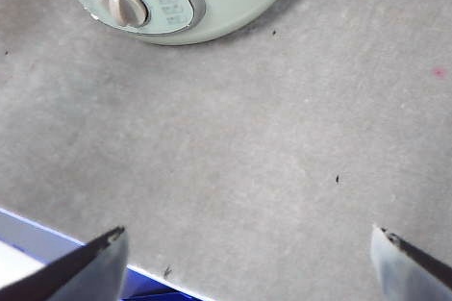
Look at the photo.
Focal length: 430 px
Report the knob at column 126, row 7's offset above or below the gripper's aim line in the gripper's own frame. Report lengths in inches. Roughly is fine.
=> You'd move 2 inches up.
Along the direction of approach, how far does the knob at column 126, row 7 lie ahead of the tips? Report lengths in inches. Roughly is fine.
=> 10 inches more.
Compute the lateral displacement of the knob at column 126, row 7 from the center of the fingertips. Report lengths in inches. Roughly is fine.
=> Probably 4 inches to the left.
